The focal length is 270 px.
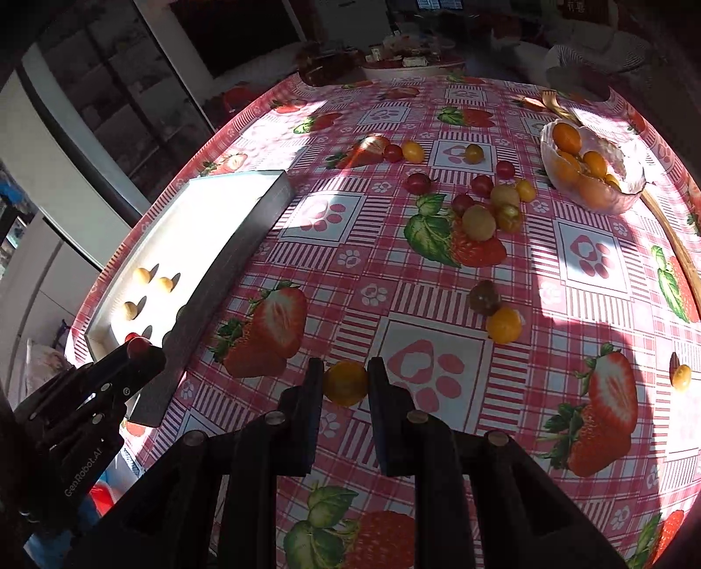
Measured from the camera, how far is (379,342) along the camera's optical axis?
0.168m

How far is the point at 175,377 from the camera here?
194 mm

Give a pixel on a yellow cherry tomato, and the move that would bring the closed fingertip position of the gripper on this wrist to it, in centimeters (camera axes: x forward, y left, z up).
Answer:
(345, 382), offset (-1.8, 0.0, 0.1)

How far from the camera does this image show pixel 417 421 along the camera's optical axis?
6.9 cm

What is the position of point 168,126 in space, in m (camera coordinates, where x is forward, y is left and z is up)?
(1.322, 1.246, 1.230)

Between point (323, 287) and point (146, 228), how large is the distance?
1.065 ft

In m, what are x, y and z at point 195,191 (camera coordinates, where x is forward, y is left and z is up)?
(0.341, 0.225, 0.164)

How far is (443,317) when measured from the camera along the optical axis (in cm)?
16.4

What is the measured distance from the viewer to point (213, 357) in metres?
0.200

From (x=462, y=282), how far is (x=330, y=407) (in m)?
0.120

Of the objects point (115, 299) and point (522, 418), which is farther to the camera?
point (115, 299)

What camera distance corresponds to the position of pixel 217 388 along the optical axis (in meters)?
0.184

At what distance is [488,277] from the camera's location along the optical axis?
0.550 ft

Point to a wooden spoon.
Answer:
(675, 250)

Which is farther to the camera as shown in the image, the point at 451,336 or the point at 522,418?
the point at 451,336

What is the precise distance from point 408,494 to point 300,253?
7.84 inches

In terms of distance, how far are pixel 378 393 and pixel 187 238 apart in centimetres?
32.5

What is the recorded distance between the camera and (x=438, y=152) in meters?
0.256

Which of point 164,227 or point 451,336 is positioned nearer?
point 451,336
